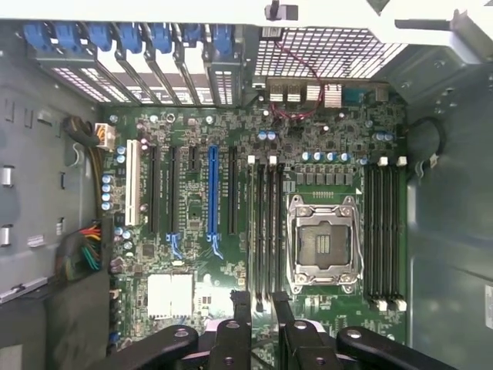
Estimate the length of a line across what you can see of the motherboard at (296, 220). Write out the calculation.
True size ~ 30.9 cm
Edges: (115, 224), (405, 218)
Apparent size = sqrt((405 - 115)**2 + (224 - 218)**2) = 290 px
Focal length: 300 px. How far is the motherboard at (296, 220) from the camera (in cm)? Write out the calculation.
Depth = focal length * true size / apparent size = 300 * 30.9 / 290 = 32.0 cm
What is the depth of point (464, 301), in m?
0.246
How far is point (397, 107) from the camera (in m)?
0.332
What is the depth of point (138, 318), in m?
0.316
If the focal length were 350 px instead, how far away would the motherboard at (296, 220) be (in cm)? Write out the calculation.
Depth = focal length * true size / apparent size = 350 * 30.9 / 290 = 37.3 cm
